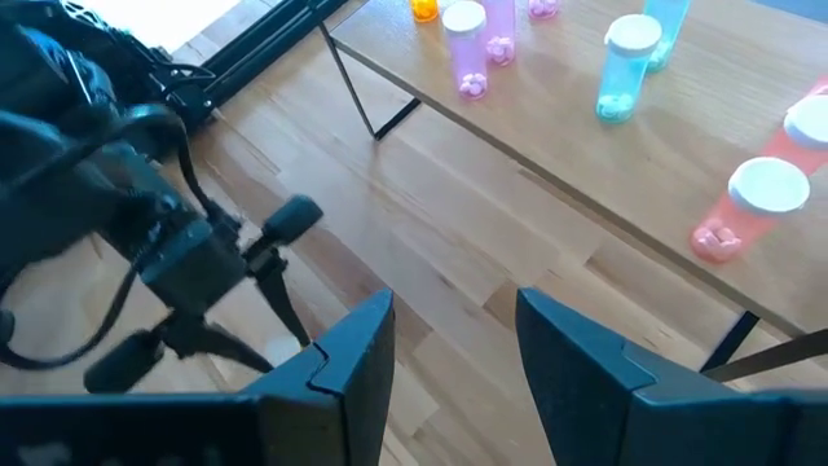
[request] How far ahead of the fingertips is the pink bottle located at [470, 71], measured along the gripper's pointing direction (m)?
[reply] roughly 0.217 metres
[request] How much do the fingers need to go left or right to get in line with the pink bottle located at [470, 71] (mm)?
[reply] right: 22 millimetres
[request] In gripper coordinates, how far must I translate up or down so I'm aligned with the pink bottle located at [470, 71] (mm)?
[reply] up: 59 millimetres
